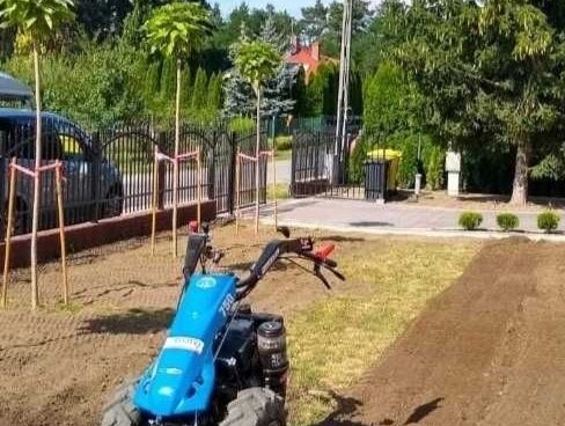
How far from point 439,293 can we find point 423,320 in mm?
1670

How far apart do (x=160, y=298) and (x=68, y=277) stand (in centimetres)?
168

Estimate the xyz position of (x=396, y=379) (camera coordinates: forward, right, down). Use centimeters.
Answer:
(756, 87, 126)

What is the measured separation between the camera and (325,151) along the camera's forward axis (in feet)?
83.7

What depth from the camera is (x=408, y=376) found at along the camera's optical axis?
763 cm

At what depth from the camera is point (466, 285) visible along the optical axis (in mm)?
12089

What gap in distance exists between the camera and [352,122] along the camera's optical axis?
31987 mm

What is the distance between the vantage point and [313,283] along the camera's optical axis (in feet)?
38.7

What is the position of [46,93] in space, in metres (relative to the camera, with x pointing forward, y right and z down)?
(29.80, -7.03, -3.58)

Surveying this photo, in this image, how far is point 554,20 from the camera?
2143cm

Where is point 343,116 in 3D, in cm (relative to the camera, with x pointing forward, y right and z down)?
(2515, 154, -244)

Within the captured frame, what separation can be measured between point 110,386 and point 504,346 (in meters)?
3.60

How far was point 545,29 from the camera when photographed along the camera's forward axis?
20.4 m

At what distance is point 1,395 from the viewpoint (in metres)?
6.86

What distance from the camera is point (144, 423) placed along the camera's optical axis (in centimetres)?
462

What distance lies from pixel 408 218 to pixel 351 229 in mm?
2562

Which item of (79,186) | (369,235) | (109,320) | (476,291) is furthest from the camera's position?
(369,235)

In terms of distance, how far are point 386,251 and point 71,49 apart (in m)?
37.2

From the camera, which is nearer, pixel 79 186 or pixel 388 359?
pixel 388 359

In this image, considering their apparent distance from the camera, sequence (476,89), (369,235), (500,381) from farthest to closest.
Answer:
(476,89)
(369,235)
(500,381)

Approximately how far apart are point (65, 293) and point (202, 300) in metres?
5.61

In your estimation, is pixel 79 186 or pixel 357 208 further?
pixel 357 208

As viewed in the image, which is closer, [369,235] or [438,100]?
[369,235]
